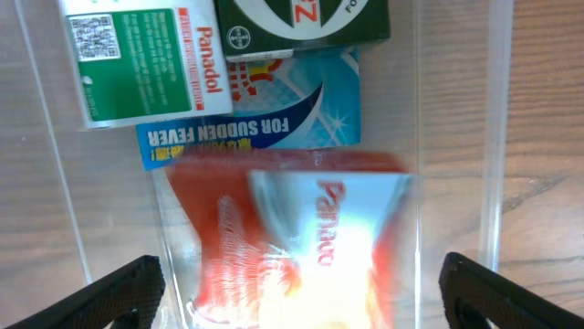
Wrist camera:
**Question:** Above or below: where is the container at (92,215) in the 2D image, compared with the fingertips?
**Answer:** above

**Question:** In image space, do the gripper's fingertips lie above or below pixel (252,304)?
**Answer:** above

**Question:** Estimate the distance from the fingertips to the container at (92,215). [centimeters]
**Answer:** 13.0

